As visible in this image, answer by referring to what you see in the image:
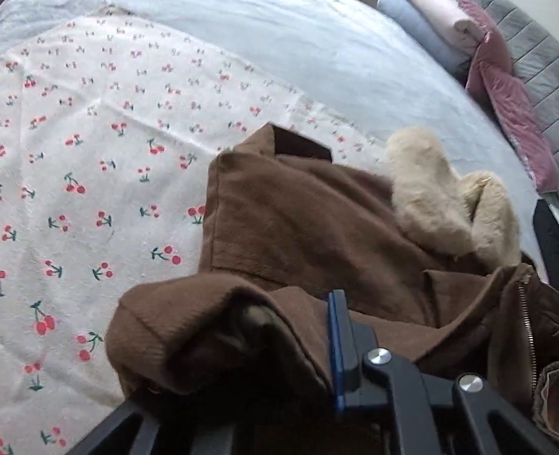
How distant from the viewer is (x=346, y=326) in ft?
0.30

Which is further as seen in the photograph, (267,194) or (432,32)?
(432,32)

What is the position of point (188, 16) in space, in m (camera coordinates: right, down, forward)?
(-0.142, -0.303, 0.346)

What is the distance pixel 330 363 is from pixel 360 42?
0.77 metres

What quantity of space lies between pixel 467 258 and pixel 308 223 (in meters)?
0.21

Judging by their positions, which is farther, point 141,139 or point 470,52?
point 470,52

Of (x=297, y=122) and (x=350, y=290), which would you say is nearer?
(x=350, y=290)

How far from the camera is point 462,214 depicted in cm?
27.7

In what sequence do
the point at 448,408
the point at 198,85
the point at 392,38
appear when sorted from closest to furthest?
1. the point at 448,408
2. the point at 198,85
3. the point at 392,38

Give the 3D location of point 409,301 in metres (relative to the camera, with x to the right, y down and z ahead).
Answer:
(0.091, 0.052, 0.195)

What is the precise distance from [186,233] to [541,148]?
1489 mm

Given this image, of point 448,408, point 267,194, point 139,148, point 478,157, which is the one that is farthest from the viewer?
point 478,157

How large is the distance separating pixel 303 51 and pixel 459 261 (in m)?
0.40

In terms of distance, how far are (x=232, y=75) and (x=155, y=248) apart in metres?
0.23

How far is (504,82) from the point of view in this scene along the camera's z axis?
1.01 metres

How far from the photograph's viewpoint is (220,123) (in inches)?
10.22

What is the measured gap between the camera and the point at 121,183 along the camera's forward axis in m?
0.18

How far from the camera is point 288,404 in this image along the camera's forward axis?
78 mm

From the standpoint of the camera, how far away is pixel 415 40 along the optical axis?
115.8 cm

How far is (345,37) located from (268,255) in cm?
66.7

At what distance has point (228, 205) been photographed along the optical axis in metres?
0.16

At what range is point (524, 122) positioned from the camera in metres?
0.98

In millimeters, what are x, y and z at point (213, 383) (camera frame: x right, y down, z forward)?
(-18, 41, 71)
